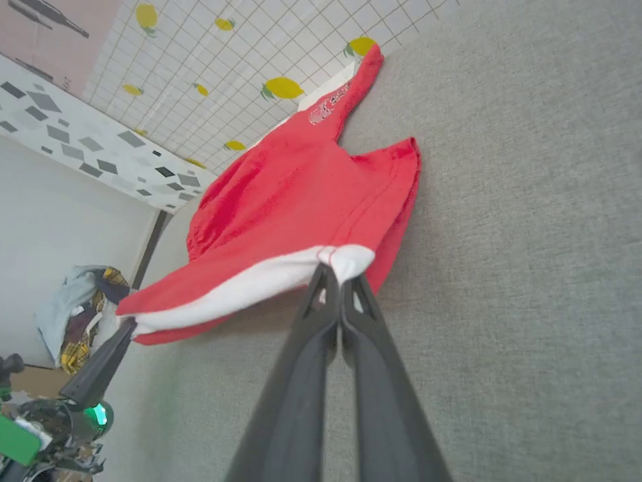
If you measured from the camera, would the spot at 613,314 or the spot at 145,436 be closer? spot at 613,314
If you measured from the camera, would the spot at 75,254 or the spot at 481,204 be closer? spot at 481,204
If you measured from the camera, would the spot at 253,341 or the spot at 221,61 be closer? spot at 253,341
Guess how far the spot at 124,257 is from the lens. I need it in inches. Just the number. 74.7
